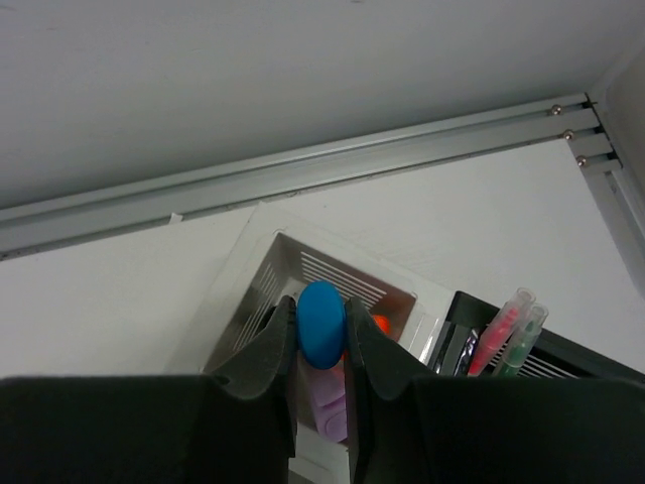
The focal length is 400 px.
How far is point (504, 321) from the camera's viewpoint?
172mm

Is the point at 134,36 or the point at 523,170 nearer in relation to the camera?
the point at 134,36

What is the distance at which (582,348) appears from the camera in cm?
19.3

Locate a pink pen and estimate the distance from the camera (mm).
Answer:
(500,338), 176 mm

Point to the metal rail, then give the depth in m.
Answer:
(301, 171), 0.368 m

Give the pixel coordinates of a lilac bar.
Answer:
[328,402]

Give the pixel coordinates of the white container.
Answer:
(338, 277)

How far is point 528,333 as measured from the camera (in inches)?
6.71

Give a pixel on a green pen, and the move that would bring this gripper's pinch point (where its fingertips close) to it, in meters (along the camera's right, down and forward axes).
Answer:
(525, 338), offset (0.089, 0.018, 0.024)

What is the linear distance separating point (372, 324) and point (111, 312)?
26.8 centimetres

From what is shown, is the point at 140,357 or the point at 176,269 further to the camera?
the point at 176,269

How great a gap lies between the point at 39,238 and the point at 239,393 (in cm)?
36.3

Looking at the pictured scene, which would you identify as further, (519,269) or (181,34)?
(519,269)

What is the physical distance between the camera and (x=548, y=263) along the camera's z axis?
12.94 inches

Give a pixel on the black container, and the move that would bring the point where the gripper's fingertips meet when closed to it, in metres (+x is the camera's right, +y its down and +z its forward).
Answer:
(581,356), offset (0.124, 0.031, 0.041)

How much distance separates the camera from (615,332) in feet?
1.03

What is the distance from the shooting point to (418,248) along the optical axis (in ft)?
1.08

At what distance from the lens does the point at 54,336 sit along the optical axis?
0.986 ft

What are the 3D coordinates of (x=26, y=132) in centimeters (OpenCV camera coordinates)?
(-22.7, -8.5, 29.6)

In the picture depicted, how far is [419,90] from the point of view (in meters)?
0.36

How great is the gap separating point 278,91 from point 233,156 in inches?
3.57

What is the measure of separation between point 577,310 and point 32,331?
431mm

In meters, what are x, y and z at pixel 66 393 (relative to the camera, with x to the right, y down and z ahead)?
(-0.022, 0.013, 0.033)
